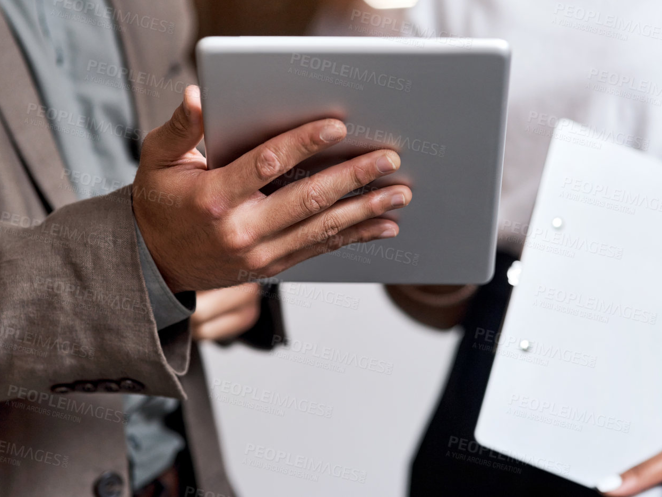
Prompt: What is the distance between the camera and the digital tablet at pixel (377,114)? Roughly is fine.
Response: roughly 51 centimeters

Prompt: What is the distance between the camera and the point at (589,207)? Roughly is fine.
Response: roughly 74 centimeters

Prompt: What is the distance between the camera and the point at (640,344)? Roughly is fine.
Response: roughly 70 centimeters

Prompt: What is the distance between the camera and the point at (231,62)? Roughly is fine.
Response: roughly 49 centimeters

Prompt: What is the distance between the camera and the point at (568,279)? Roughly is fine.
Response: roughly 73 centimeters

